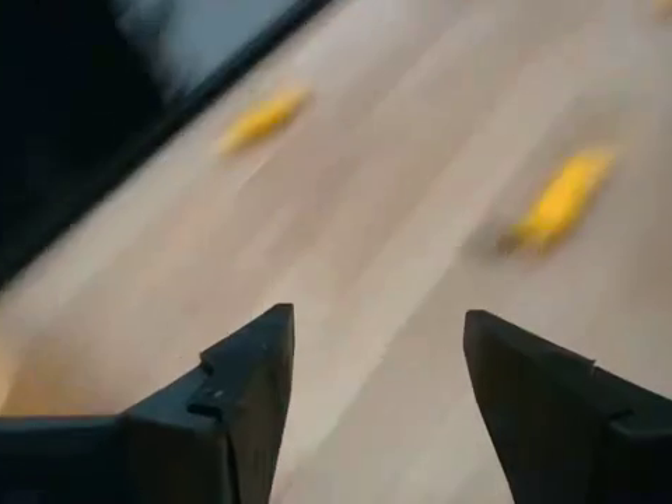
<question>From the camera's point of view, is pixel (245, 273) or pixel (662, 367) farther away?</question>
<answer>pixel (245, 273)</answer>
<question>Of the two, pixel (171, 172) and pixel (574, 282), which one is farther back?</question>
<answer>pixel (171, 172)</answer>
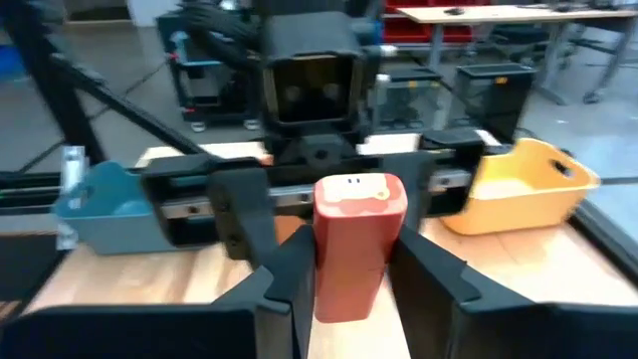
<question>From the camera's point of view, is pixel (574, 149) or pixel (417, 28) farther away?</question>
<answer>pixel (417, 28)</answer>
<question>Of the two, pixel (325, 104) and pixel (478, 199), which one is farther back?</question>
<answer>pixel (478, 199)</answer>
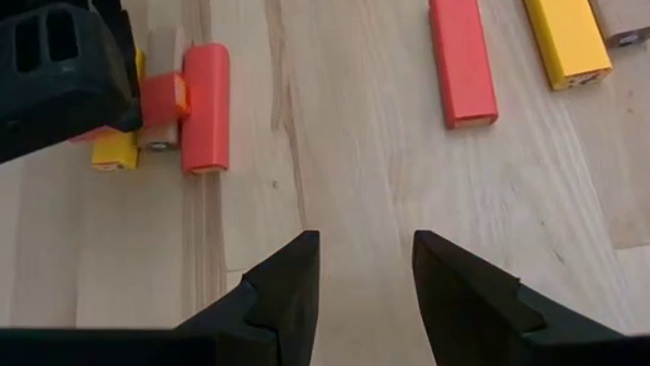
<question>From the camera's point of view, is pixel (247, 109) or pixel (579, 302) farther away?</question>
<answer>pixel (247, 109)</answer>
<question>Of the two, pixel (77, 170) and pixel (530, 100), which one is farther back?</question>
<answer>pixel (77, 170)</answer>
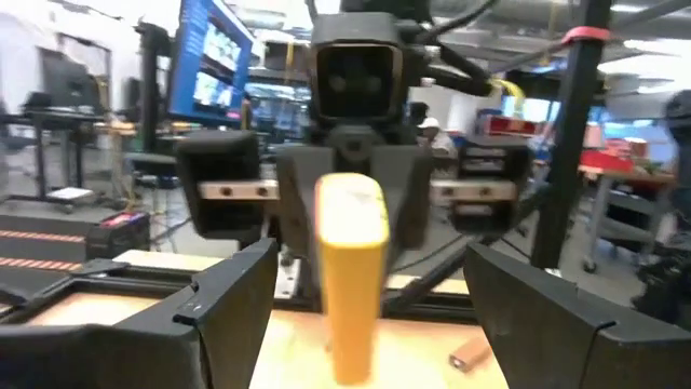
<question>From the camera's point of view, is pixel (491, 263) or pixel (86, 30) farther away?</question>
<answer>pixel (86, 30)</answer>
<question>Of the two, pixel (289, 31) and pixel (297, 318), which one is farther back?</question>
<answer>pixel (289, 31)</answer>
